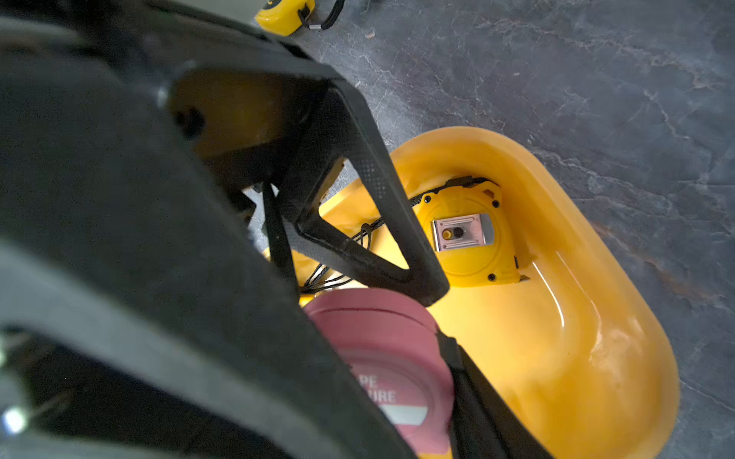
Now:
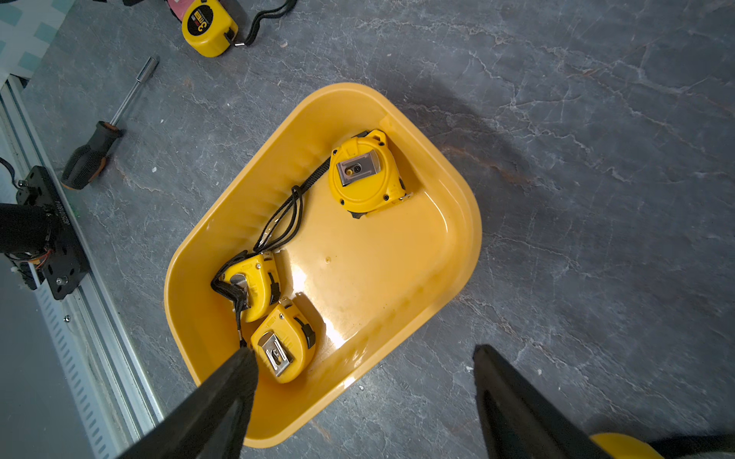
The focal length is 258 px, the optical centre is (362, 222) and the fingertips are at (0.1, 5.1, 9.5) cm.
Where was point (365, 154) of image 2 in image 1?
[472, 215]
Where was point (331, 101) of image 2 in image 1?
[442, 144]
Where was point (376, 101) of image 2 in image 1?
[515, 157]
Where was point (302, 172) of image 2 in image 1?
[377, 210]
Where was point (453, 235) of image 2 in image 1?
[572, 341]
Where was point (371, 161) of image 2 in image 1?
[480, 228]
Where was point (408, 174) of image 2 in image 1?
[520, 245]
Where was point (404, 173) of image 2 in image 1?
[517, 246]
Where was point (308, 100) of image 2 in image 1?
[416, 140]
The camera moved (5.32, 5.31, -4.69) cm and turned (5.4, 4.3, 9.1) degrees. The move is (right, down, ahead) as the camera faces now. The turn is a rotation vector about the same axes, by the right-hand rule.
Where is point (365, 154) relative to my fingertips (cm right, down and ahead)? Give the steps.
In image 1: (472, 215)
Lens distortion: small
Corrected for the turn = (472, 215) rotated by (-5.4, -4.3, -9.1) degrees = (449, 224)
Parallax in x = 449 - 365 = 84 px
Pixels from centre = 449 - 362 = 87 px
Depth = (focal length * move right - pixels from centre * move ahead) / parallax = (258 * 5.32 - 87 * (-4.69)) / 84 = (1372.56 - (-408.03)) / 84 = 1780.59 / 84 = 21.2 cm
Right of the camera ≈ 0.2 cm
Down from the camera ≈ -5.2 cm
Offset = (right, down, depth) - fingertips = (0.2, -5.2, 21.2) - (0.1, 5.1, 9.5) = (0.1, -10.3, 11.7) cm
Between the fingers? no
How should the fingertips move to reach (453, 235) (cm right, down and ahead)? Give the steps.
In image 1: (572, 341)
Lens distortion: small
Corrected for the turn = (572, 341) rotated by (-5.4, -4.3, -9.1) degrees = (567, 330)
Parallax in x = 567 - 453 = 114 px
Pixels from centre = 567 - 362 = 205 px
Depth = (focal length * move right - pixels from centre * move ahead) / parallax = (258 * 5.32 - 205 * (-4.69)) / 114 = (1372.56 - (-961.45)) / 114 = 2334.01 / 114 = 20.5 cm
Right of the camera = (x - centre x) * depth / focal length = (453 - 362) * 20.5 / 258 = 7.2 cm
Down from the camera = (y - centre y) * depth / focal length = (235 - 222) * 20.5 / 258 = 1.0 cm
Offset = (right, down, depth) - fingertips = (7.2, 1.0, 20.5) - (0.1, 5.1, 9.5) = (7.1, -4.1, 11.0) cm
Between the fingers? no
